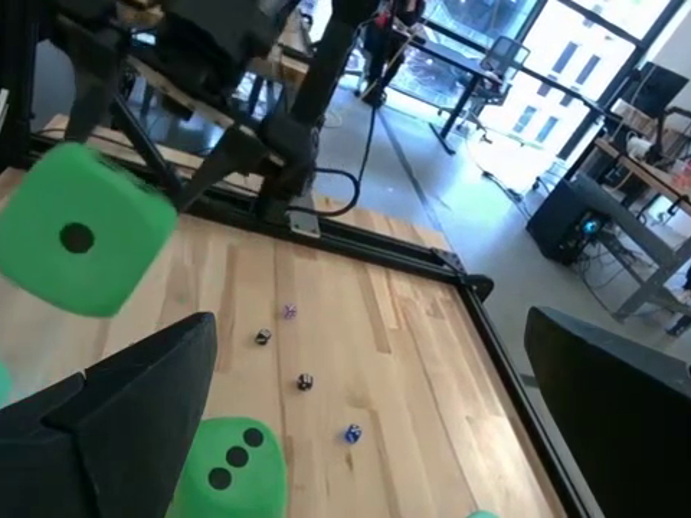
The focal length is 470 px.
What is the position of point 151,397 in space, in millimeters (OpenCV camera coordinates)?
(-31, 23, 76)

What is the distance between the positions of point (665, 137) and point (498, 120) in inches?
70.90

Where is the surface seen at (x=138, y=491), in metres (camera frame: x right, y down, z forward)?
(-0.032, 0.036, 0.073)

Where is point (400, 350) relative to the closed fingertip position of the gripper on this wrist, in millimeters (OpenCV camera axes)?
(69, 110, 552)

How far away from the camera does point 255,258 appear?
26.91 inches

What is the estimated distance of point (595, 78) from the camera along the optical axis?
4.799m

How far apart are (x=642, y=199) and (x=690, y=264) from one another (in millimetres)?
576

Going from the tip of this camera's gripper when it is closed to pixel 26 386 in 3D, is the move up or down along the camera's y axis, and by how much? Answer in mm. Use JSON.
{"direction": "down", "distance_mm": 94}

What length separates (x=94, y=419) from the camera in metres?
0.061

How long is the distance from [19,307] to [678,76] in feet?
15.889

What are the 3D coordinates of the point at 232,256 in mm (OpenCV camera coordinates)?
(-160, -3, 664)

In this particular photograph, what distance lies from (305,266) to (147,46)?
1.494 feet

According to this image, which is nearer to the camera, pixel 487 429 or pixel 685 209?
pixel 487 429

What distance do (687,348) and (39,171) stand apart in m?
3.987

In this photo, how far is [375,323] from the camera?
68.6cm

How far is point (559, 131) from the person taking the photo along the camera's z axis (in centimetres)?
506.3

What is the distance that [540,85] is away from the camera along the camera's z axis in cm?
490.3

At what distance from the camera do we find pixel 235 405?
480 mm

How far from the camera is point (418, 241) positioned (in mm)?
952

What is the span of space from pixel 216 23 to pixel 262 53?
0.031 metres

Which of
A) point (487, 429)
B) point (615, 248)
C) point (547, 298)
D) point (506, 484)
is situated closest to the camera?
point (506, 484)

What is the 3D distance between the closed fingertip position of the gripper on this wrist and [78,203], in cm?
21.0

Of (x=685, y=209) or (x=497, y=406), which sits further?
(x=685, y=209)

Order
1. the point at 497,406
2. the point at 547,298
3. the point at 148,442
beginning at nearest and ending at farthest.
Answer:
the point at 148,442
the point at 497,406
the point at 547,298

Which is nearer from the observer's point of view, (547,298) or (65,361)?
(65,361)

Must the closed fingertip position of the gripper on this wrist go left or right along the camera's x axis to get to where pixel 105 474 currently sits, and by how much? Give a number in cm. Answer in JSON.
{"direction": "left", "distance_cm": 4.2}

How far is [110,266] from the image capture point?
0.844 feet
